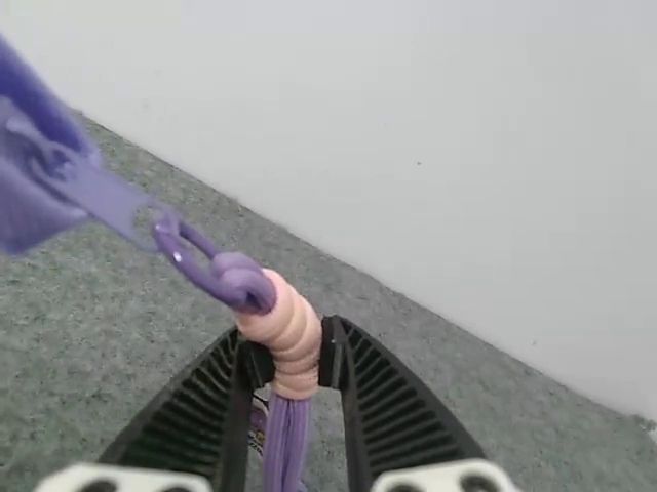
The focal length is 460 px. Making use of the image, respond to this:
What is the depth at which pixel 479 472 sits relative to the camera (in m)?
0.074

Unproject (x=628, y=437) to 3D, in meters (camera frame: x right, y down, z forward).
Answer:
(0.301, 0.198, 0.480)

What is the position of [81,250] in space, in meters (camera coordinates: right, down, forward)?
(-0.162, 0.003, 0.293)

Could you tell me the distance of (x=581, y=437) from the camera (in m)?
0.436

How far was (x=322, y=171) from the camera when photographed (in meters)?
0.453

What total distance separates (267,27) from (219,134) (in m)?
0.107

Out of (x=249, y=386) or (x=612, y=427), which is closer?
(x=249, y=386)

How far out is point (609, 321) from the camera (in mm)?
512

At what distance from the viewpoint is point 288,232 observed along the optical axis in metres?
0.412

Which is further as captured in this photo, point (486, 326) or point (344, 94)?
point (486, 326)

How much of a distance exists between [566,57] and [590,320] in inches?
11.33

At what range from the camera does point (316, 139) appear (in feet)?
1.431

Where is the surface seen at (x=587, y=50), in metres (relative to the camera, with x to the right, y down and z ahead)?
(0.202, -0.159, 0.376)

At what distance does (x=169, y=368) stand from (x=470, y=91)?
32.9cm

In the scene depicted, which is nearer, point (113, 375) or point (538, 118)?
point (113, 375)

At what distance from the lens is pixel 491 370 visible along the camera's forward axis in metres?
0.432

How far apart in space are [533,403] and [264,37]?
40.4 cm

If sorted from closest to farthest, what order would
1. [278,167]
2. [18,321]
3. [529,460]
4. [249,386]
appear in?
[249,386], [18,321], [529,460], [278,167]

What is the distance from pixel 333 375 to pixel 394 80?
34.6 centimetres

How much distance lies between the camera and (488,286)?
0.511 metres

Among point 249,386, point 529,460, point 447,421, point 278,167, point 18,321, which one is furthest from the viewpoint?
point 278,167

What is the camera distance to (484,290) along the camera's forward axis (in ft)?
1.679

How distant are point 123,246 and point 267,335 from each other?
0.788ft
